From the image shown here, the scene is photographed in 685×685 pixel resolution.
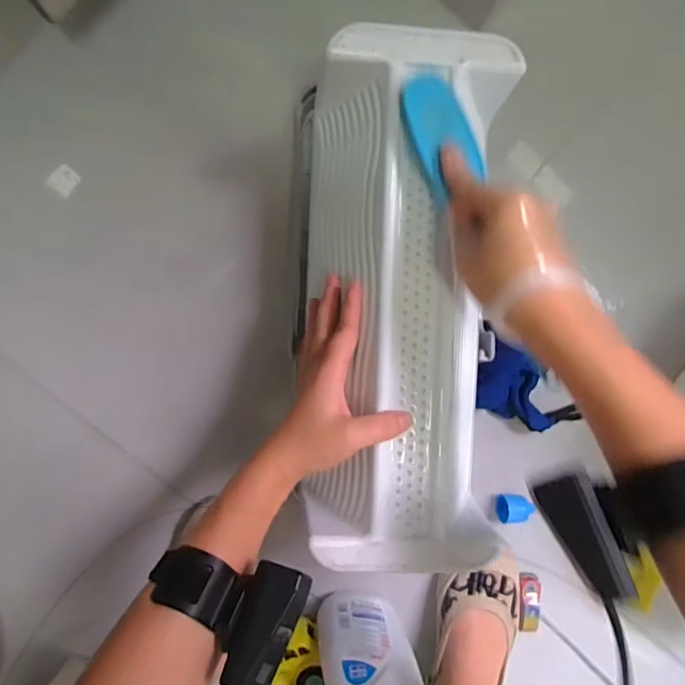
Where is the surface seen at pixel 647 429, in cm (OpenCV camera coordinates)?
(15.0, 4.3, 24.3)

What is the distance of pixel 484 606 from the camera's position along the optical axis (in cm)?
54.3

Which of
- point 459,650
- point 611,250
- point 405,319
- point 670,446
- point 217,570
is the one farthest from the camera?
point 611,250

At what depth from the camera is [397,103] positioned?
14.31 inches

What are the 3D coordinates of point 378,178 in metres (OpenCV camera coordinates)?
(0.028, -0.125, 0.376)

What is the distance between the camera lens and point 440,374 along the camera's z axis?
15.02 inches

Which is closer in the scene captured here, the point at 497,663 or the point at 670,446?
the point at 670,446

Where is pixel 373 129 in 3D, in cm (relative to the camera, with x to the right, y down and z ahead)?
(2.4, -16.5, 38.3)

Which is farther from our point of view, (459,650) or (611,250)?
(611,250)

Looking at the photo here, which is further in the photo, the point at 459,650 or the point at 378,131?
the point at 459,650

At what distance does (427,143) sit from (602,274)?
0.38 metres

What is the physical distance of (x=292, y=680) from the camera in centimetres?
50.3

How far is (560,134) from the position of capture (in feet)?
1.99

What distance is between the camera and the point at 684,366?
57.2cm

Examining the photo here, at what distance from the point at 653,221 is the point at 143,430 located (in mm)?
634

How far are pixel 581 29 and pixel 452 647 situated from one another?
28.48 inches

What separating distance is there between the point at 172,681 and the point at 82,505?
32.4cm

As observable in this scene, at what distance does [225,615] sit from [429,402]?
0.20 metres

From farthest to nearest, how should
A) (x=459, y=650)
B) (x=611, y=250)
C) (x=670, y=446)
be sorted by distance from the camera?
(x=611, y=250), (x=459, y=650), (x=670, y=446)

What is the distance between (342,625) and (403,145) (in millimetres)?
459

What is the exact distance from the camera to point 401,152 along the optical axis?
1.212 ft

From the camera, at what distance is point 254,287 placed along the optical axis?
0.56m

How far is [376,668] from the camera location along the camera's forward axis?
447 mm
